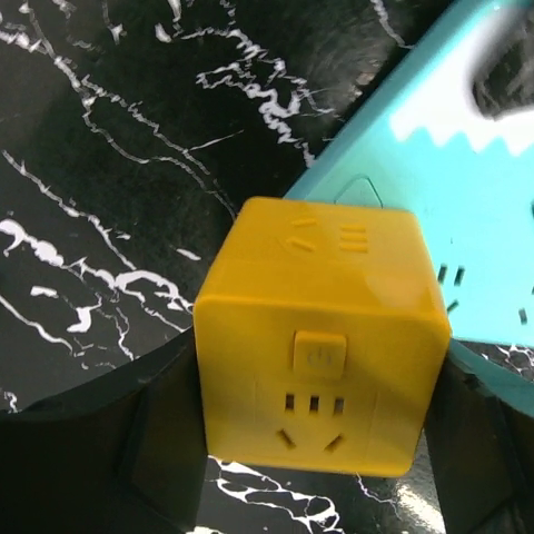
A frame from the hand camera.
- How far does the TCP still need to travel forward to reach the level of the teal power strip at (504, 239) in inches?
- Approx. 0.9 inches
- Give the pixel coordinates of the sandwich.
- Not found
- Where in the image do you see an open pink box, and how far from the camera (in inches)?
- Not in this picture
- What's the depth of the yellow cube plug adapter at (323, 347) in this frame in inches?
- Approx. 3.8 inches
